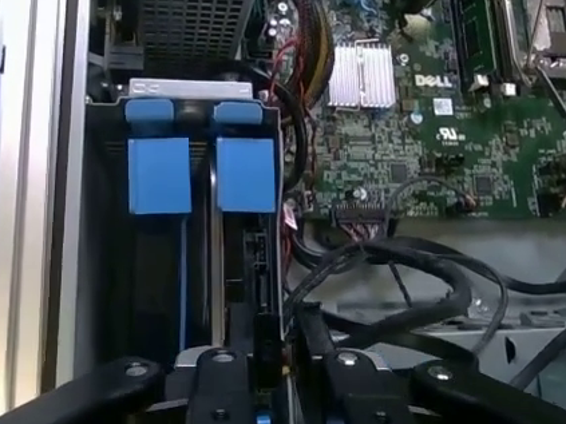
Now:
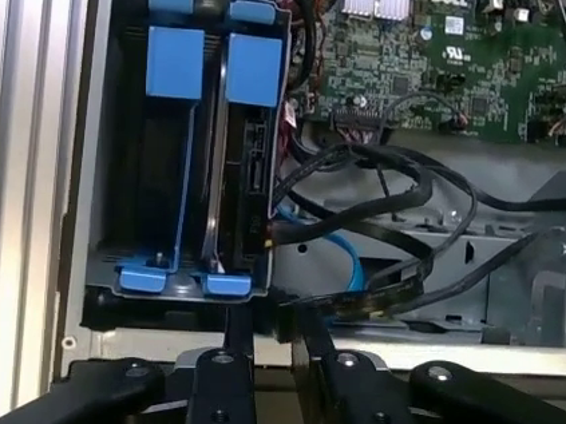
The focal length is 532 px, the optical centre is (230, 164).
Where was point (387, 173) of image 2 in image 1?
[401, 268]
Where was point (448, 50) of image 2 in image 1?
[442, 131]
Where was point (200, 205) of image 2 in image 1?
[201, 332]
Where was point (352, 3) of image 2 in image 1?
[337, 95]
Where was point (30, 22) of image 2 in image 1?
[8, 146]
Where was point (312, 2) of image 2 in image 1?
[297, 97]
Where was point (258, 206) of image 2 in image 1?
[269, 328]
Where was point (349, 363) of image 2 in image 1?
on the gripper
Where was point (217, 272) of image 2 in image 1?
hidden
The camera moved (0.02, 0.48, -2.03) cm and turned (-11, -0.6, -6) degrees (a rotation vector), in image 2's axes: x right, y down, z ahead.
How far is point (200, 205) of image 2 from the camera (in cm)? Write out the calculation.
Same point in image 1: (201, 332)
Lens distortion: small
Without the rotation = (201, 332) rotated by (11, 0.6, 6) degrees = (196, 222)
Parallax in y = 222 - 205 = 17 px
Pixels from centre = 222 - 164 = 58 px
Depth = (focal length × move down - pixels from centre × move ahead) / parallax = (532 × 0.48 - 58 × (-2.03)) / 17 = (255.36 - (-117.74)) / 17 = 373.1 / 17 = 21.9 cm
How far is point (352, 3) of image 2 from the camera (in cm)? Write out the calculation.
Same point in image 1: (337, 95)
Lens distortion: small
Without the rotation = (337, 95) rotated by (11, 0.6, 6) degrees = (360, 0)
Parallax in x = 360 - 352 = 8 px, too small to triangulate
Depth ≈ 34.5 cm
